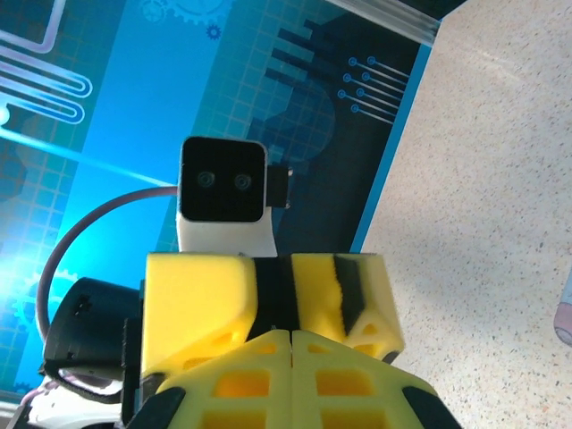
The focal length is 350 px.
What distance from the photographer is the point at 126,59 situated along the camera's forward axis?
0.69 meters

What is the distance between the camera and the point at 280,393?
0.06 meters

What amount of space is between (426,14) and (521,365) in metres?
0.71

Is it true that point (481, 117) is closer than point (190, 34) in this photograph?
Yes

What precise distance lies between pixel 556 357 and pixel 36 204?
0.84 m

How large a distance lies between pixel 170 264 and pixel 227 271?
0.059 feet

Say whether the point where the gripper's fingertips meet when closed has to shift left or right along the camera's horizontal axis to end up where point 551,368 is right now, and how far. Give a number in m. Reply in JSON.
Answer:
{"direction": "right", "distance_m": 0.224}

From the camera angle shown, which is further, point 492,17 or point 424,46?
point 424,46

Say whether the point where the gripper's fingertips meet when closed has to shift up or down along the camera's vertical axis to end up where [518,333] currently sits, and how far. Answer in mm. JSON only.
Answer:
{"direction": "down", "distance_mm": 77}

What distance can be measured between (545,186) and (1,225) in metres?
0.89

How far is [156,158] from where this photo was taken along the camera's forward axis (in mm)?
719

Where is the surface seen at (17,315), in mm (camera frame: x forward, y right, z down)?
(708, -552, 200)

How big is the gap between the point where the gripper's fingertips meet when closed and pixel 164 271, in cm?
4.0

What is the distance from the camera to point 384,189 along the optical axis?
71.1 cm

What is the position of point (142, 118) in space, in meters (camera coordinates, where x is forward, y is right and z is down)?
(0.706, -0.293, -0.202)

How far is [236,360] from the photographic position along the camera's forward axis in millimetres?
74

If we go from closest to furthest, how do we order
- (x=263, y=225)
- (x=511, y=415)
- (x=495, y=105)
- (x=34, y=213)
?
(x=263, y=225) → (x=511, y=415) → (x=495, y=105) → (x=34, y=213)

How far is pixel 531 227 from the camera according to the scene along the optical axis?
357mm

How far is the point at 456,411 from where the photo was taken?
37.4 centimetres

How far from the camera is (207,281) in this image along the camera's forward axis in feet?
0.29

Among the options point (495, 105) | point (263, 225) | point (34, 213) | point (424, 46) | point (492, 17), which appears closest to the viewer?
point (263, 225)

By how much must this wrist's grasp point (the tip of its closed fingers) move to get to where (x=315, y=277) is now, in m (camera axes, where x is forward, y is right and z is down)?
(0.023, 0.008, -0.015)

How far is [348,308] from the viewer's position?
10.5cm

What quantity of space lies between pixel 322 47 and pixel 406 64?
197mm

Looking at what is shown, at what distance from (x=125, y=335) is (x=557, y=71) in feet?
1.61

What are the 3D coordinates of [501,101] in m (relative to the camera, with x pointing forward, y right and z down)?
(0.457, 0.283, -0.154)

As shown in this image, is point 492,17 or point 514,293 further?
point 492,17
